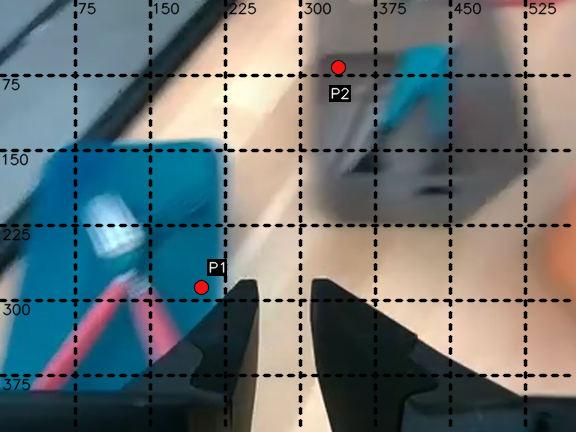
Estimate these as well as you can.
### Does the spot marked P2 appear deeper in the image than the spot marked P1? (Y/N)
Y

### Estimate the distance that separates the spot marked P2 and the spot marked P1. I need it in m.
0.235 metres

